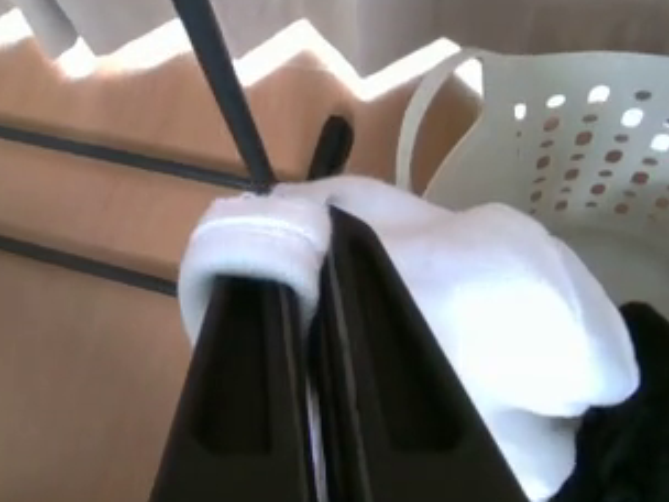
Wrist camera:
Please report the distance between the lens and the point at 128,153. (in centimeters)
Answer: The distance from the camera to the point at 128,153 is 99.0 cm.
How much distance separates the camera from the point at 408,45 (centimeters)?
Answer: The range from the camera to the point at 408,45 is 94.2 cm.
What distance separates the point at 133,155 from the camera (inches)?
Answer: The camera is separated from the point at 133,155 by 38.9 in.
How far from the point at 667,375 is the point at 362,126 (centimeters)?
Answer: The point at 362,126 and the point at 667,375 are 56.4 cm apart.
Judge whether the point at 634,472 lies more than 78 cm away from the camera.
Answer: no
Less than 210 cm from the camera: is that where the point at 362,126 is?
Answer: yes
